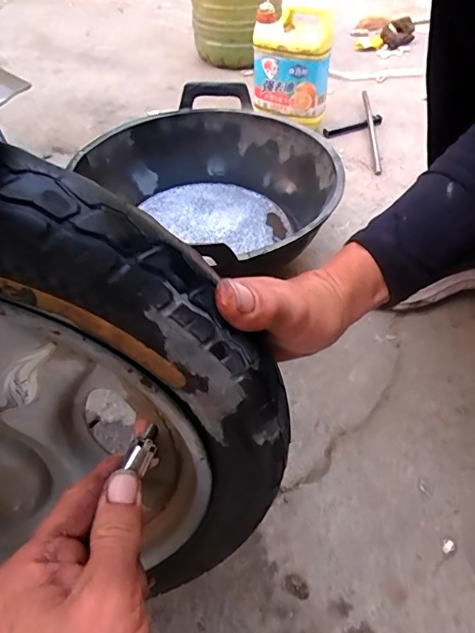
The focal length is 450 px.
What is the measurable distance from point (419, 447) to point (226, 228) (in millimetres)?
411

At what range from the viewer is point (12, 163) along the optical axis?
0.517ft

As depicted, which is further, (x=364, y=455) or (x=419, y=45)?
(x=419, y=45)

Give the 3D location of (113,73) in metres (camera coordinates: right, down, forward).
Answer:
(-0.302, -0.593, 1.102)

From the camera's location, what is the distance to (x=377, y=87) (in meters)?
1.03

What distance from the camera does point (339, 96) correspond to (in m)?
1.00

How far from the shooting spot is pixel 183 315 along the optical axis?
7.25 inches

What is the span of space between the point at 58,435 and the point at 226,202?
0.56 metres

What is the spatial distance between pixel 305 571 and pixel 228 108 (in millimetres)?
651

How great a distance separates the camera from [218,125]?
2.404ft

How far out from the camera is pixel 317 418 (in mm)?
509

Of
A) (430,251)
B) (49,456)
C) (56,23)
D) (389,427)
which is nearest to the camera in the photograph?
(49,456)

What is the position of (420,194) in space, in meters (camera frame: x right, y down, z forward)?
(0.124, -0.083, 0.306)

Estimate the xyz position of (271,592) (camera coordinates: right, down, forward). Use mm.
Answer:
(31, 252, 411)

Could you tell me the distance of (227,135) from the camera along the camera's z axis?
738 millimetres

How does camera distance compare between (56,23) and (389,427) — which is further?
(56,23)

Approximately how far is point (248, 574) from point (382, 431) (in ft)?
0.69

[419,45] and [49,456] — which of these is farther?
[419,45]

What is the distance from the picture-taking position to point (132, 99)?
1037mm

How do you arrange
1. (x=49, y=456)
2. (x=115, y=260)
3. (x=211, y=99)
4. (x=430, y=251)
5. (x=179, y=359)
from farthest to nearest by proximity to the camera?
(x=211, y=99) > (x=430, y=251) > (x=49, y=456) > (x=179, y=359) > (x=115, y=260)

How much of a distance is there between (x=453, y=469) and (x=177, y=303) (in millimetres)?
423

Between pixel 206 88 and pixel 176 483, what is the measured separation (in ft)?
2.03

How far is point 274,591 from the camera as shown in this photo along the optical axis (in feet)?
1.35
